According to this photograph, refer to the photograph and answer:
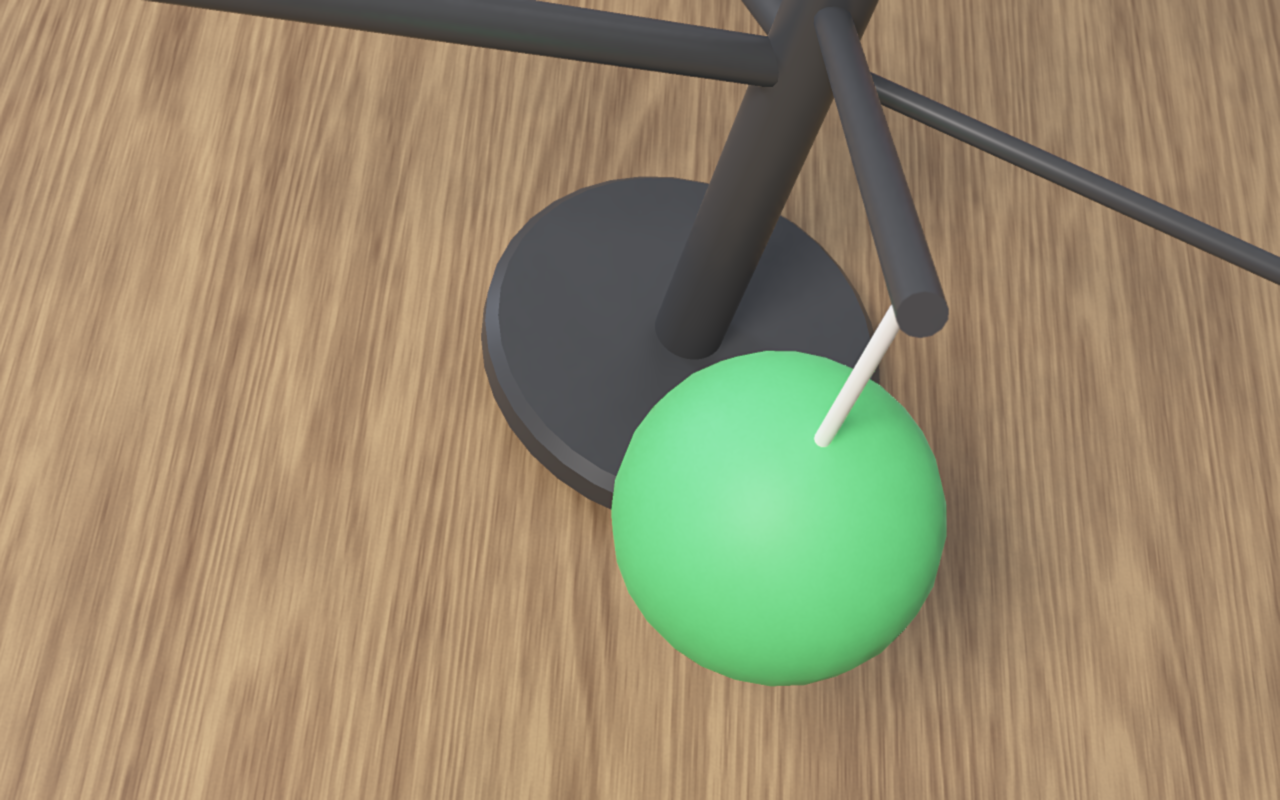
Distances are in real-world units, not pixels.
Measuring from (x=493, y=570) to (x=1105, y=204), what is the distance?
0.171 metres

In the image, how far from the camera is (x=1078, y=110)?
57.4cm

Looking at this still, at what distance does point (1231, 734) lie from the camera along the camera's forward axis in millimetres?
463

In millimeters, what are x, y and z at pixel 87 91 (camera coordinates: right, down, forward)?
(-153, -85, 492)

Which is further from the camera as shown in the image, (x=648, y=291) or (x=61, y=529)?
(x=648, y=291)

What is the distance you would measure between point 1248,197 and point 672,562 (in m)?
0.333

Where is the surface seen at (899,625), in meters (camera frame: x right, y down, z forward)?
(0.047, 0.041, 0.321)

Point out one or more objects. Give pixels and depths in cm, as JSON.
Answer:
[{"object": "ball", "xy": [778, 520], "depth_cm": 30.3}]

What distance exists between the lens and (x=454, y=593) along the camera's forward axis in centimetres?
43.6

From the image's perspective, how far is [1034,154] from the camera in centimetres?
38.2

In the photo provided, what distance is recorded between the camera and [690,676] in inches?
17.26

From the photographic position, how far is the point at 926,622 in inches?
18.15

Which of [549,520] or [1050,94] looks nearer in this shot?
[549,520]

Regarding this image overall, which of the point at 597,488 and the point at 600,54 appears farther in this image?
the point at 597,488

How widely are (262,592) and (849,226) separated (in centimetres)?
20.7

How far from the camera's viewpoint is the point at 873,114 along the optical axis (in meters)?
0.316

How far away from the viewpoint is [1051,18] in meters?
0.594

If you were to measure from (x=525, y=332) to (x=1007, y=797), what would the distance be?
0.169 metres
